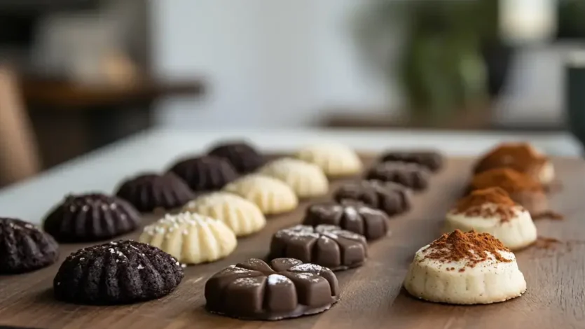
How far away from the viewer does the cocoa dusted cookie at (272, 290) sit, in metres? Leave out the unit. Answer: 0.456
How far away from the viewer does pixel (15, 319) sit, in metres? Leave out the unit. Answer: 0.460
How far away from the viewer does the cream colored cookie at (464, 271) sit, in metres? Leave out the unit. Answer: 0.471
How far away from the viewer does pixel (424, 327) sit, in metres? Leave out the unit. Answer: 0.448
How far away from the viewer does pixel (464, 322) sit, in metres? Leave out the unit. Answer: 0.455
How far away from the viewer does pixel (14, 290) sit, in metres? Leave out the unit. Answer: 0.495
